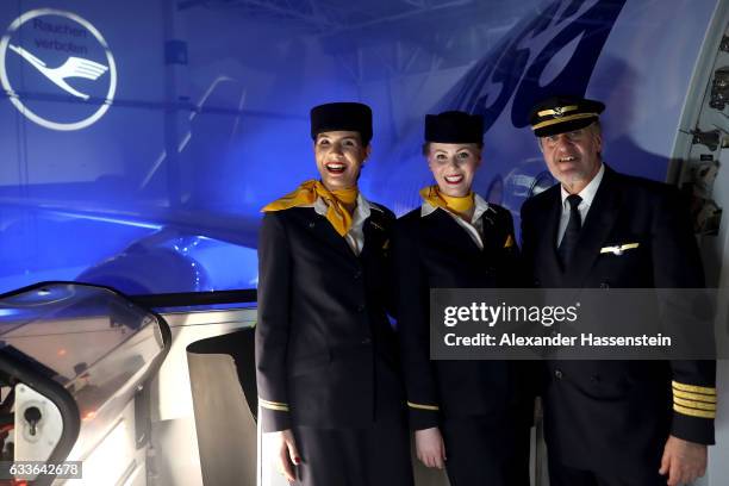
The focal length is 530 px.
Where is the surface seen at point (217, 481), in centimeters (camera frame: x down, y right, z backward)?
(110, -68, -245)

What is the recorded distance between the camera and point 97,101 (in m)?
2.35

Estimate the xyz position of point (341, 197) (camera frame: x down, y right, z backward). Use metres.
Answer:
(-0.15, -0.08, -1.78)

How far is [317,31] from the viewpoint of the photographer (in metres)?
2.59

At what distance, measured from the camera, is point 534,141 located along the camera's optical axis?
285cm

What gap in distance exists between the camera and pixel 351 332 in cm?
167

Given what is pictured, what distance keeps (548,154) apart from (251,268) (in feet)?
4.85

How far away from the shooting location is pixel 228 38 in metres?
2.49

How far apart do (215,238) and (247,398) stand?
2.49ft

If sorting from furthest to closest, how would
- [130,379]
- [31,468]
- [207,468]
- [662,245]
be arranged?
[207,468], [130,379], [662,245], [31,468]

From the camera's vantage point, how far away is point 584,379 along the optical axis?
1690mm

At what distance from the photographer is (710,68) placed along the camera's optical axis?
8.44ft

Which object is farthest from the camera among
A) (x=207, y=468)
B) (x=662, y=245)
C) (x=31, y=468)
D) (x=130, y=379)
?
(x=207, y=468)

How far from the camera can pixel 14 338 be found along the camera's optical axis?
5.07ft

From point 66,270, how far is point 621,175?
2.26 m

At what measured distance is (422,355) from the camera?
169 cm

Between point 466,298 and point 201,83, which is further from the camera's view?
point 201,83

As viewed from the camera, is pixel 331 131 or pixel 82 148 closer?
pixel 331 131

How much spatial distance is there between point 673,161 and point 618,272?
1393 mm

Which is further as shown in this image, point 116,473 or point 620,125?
point 620,125

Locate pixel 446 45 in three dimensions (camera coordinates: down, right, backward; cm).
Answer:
(-102, 42, -275)

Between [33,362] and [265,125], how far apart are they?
5.01 feet

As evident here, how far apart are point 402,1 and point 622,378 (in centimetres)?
204
